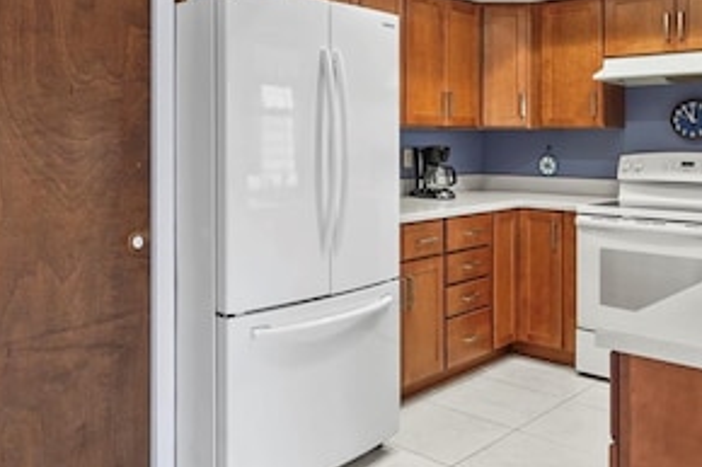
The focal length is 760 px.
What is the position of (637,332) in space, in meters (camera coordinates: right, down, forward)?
(0.54, 0.18, 1.51)

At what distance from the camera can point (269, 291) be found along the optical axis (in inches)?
102

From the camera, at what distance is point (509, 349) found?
453cm

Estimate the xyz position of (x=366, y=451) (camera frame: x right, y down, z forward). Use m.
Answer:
(0.05, 0.83, 3.06)

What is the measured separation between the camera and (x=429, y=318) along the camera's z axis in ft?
12.5

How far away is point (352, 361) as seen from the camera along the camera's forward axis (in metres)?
2.93

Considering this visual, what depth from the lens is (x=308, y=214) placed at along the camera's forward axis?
8.84ft

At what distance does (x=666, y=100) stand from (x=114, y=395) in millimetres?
3523

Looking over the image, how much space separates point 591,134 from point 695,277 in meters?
1.36

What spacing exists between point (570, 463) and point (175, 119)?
78.5 inches

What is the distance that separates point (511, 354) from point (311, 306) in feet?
6.91

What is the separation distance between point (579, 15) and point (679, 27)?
1.84ft

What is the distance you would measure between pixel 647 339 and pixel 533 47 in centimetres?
344

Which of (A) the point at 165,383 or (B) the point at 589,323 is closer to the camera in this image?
(A) the point at 165,383

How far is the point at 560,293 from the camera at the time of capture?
14.0 feet

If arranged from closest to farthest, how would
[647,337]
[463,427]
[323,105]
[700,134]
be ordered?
[647,337] < [323,105] < [463,427] < [700,134]

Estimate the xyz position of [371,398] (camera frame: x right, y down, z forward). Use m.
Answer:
(0.07, 0.63, 3.04)

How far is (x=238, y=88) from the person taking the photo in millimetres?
2415

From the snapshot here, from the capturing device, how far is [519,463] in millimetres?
3093

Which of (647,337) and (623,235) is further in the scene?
(623,235)

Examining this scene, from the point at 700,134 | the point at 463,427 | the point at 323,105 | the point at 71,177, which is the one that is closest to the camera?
the point at 71,177

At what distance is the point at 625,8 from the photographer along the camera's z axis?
4.26 meters

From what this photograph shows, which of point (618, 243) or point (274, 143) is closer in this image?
point (274, 143)
